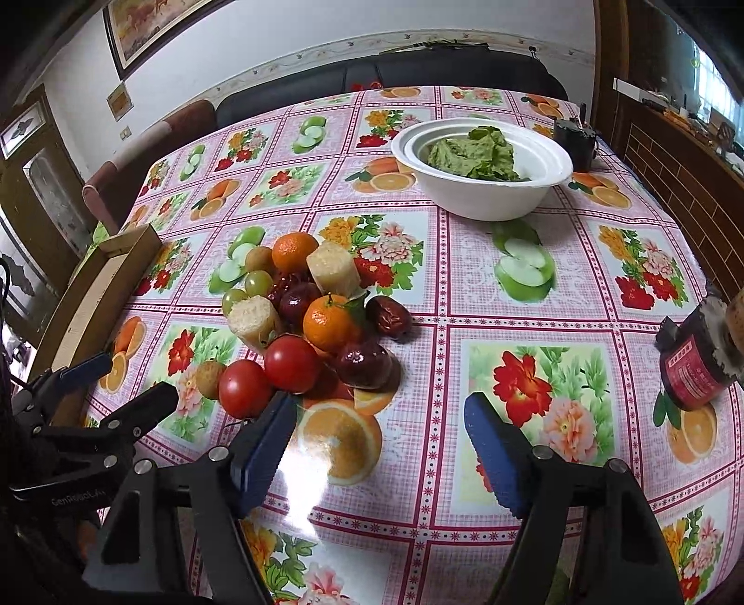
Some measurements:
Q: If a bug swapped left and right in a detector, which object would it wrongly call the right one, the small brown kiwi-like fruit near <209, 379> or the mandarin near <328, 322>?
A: the small brown kiwi-like fruit
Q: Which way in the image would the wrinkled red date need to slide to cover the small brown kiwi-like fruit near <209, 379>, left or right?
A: left
